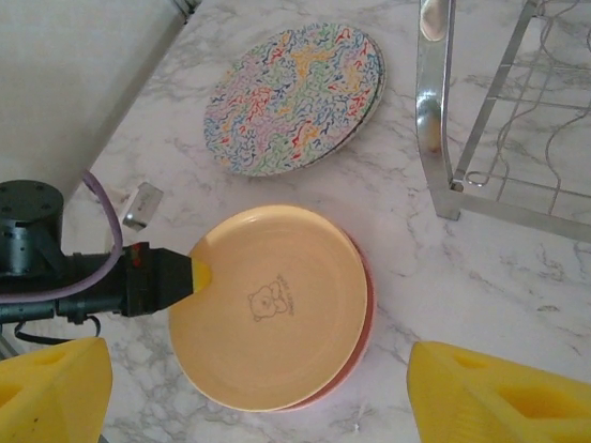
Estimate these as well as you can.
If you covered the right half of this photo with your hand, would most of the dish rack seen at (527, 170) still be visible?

no

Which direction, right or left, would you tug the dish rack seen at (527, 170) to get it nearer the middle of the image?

left

